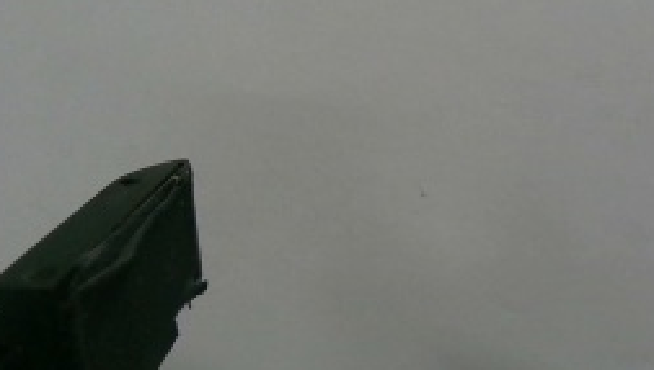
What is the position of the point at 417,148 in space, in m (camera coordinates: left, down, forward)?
(-0.027, -0.011, 0.167)

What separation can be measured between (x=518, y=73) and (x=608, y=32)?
0.05 m

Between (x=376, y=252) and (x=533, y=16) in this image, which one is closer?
(x=376, y=252)

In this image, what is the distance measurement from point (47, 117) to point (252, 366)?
9.5cm

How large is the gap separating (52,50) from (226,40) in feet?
0.17

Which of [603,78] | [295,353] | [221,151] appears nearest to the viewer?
[295,353]

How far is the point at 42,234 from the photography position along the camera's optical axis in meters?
0.15

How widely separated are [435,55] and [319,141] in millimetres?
55

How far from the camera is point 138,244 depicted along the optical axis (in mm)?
76

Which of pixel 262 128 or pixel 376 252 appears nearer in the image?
pixel 376 252

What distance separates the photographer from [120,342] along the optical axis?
0.07m

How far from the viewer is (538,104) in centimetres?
17.8

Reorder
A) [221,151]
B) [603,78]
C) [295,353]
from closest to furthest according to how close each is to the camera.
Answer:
1. [295,353]
2. [221,151]
3. [603,78]

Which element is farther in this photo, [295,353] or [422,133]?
[422,133]

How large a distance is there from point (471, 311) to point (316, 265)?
0.04 meters

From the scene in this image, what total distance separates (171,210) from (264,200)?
7.1cm

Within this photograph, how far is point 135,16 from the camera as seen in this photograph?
0.20 metres

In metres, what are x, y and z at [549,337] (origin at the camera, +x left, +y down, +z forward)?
(-0.055, 0.038, 0.137)

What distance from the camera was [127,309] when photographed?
0.07 m

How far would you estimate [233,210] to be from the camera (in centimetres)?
15.5

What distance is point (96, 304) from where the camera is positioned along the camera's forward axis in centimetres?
6.7

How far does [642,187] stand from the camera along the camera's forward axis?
16.2cm

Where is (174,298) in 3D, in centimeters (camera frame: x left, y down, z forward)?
(2.2, 1.7, 8.7)
